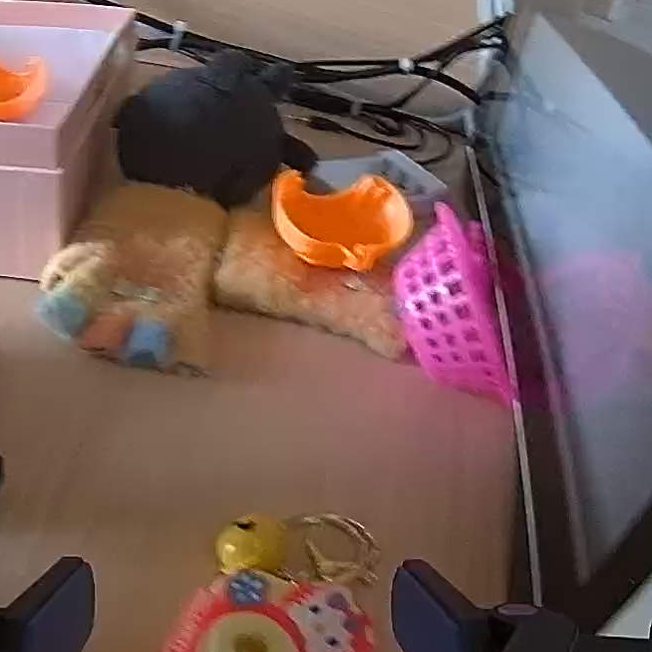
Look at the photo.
Tell me whether the black plush at (203, 138) has to head closer to the camera or farther from the camera to reach the yellow bell.
1) farther
2) closer
Answer: 2
choose one, left or right: which side of the pink basket at (458, 312) is the yellow bell on in the picture?
1) right
2) left
Answer: 2
Choose right or left: where is the yellow bell relative to the tan plush at (129, 281) in the photo?
1) right
2) left
Answer: 1
Toward the pink basket at (458, 312): must the black plush at (203, 138) shift left or right in the frame?
1) left
2) right
Answer: 2
Toward which side of the frame must the orange cup be moved to get to the pink basket at (458, 312)? Choose left or right.
1) left
2) right
Answer: 2
Vertically in the image, from the yellow bell to the black plush at (203, 138): up or down?
1) up
2) down
Answer: 1
